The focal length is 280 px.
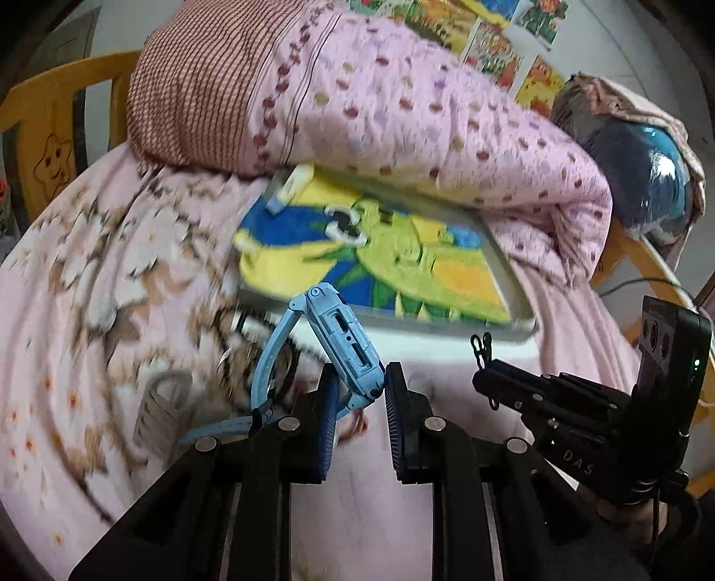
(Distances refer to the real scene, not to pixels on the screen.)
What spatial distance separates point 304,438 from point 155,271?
0.23 meters

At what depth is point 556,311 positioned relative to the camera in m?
0.39

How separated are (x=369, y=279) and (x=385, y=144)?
0.17 meters

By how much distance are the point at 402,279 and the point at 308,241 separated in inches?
4.66

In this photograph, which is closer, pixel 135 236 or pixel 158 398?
pixel 158 398

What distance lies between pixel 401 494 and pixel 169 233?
0.33 metres

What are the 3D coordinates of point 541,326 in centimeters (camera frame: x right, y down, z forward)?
(27.9, 3.8, 35.0)

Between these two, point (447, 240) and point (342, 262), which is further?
point (447, 240)

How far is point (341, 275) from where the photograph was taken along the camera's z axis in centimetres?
28.9

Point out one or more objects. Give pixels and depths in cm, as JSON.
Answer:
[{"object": "black-and-white watch", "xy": [344, 226], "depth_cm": 34.7}, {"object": "pink dotted quilt", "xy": [402, 112], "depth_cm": 28.1}, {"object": "light-blue smartwatch", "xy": [344, 340], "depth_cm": 10.6}, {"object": "white tray", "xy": [514, 326], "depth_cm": 26.7}]

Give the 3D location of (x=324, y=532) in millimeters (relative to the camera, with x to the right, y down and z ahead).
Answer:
(-22, 147, 128)

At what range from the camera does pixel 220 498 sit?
53 mm

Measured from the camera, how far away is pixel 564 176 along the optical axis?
0.31 meters

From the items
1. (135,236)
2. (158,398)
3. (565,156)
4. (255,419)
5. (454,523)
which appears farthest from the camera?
(565,156)

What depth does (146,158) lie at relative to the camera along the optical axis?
0.28 m

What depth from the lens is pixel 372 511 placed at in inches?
5.74

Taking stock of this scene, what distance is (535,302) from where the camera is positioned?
38.9 cm

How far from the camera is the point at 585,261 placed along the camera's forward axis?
0.40 m
